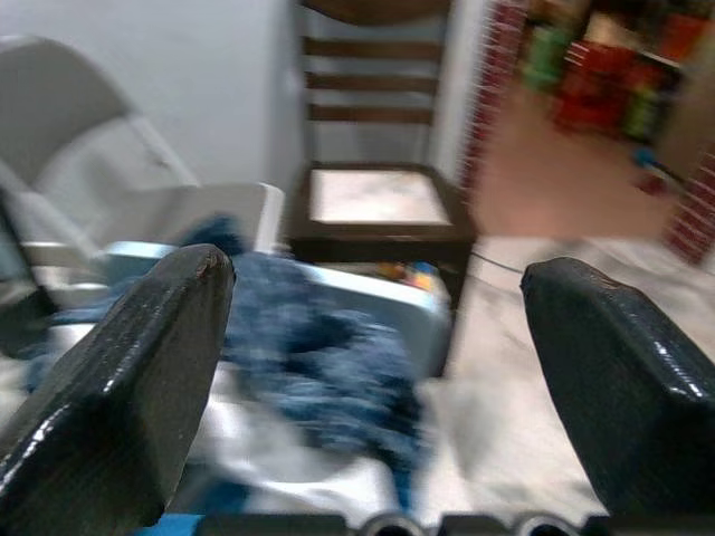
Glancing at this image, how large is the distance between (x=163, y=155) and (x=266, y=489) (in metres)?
0.984

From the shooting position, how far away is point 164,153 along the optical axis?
107.9cm

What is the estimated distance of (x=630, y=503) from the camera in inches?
2.72

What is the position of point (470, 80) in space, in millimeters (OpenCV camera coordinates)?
(307, -487, 1221)

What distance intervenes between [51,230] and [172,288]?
0.773m

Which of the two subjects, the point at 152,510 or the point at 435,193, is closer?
the point at 152,510

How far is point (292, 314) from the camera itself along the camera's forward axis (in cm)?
30.4

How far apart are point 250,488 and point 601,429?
24.6 centimetres

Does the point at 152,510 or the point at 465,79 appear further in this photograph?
the point at 465,79

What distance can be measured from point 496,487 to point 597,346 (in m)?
1.012

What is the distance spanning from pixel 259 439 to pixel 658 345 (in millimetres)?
261

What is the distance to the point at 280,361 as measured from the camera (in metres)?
0.291

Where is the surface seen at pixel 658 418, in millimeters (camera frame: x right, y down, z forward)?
(41, 21, 61)

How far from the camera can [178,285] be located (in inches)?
2.97

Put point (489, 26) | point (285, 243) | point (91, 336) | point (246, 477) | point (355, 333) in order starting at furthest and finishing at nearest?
point (489, 26) → point (285, 243) → point (355, 333) → point (246, 477) → point (91, 336)

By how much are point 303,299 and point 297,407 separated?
75 mm

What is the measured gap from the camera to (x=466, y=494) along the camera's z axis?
0.929m

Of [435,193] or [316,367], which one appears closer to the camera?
[316,367]

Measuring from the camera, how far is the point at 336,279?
45.6 cm

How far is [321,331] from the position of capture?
32.1 cm

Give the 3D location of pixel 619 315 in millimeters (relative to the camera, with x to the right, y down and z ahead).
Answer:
(41, 8, 71)

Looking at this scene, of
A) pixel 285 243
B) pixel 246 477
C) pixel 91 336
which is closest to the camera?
pixel 91 336

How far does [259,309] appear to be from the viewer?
303 millimetres
